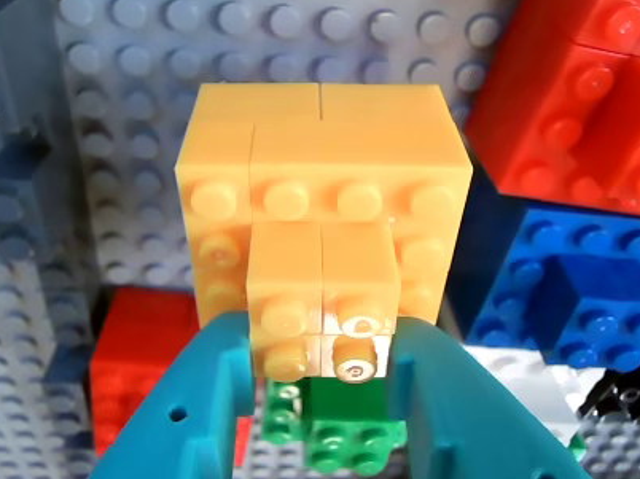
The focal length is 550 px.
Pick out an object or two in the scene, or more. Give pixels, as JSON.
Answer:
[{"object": "small orange brick", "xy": [322, 290]}, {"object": "larger orange block", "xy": [319, 188]}]

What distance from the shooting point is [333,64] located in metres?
0.082

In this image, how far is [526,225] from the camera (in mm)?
84

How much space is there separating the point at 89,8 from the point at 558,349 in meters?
0.085

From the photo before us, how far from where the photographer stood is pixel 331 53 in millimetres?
82

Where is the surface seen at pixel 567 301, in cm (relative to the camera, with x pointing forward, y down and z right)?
(8.4, 0.9, 3.6)

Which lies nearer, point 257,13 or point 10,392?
point 257,13

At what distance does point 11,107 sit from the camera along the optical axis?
66mm

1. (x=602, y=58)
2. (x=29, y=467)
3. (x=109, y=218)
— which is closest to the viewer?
(x=602, y=58)

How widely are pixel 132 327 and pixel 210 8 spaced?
0.059 m

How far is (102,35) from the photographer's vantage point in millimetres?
77

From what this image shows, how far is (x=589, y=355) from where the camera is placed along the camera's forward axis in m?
0.086

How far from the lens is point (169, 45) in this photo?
7.9 cm

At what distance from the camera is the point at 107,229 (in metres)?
0.101

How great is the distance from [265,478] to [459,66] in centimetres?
12.8

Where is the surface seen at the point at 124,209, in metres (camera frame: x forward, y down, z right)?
(0.098, -0.005, -0.035)
